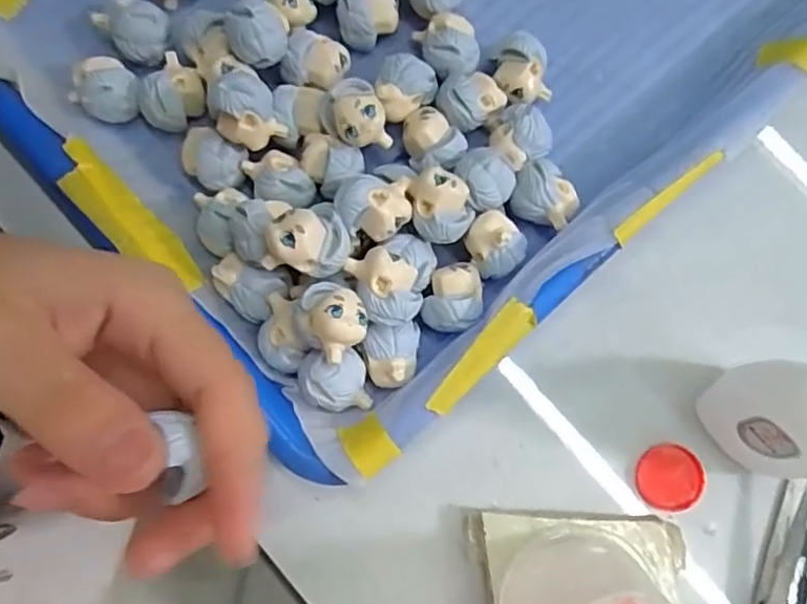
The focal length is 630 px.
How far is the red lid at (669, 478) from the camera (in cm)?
25.1
